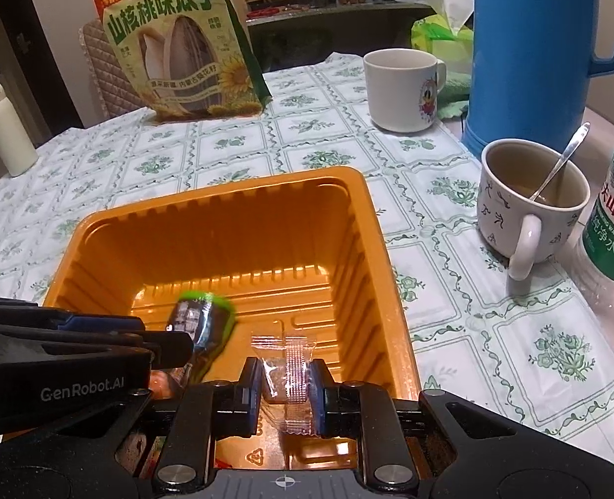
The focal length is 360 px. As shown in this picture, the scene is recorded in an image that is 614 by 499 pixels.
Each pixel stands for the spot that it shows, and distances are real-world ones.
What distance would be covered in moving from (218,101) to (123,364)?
1.470ft

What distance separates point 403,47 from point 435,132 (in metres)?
0.96

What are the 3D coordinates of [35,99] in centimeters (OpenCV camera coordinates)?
(-229.5, -136.7, 235.9)

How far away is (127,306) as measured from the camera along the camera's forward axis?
0.26m

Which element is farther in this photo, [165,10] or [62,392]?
[165,10]

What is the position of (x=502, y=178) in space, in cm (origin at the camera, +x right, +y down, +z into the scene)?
(15.5, -5.9, 26.1)

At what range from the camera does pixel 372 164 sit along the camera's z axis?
1.187ft

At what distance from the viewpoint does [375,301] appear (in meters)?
0.17

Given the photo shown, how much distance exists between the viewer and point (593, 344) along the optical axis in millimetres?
189

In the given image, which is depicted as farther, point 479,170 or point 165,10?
point 165,10

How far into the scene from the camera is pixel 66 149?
0.54 metres

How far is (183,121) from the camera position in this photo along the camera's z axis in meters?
0.51

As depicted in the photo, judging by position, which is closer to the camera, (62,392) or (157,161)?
(62,392)

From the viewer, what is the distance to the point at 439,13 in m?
0.49

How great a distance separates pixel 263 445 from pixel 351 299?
0.320 ft

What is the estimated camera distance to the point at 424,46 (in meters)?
0.50

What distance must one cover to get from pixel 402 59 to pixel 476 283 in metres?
0.29

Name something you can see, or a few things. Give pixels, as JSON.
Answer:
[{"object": "clear packet", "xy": [288, 367]}]
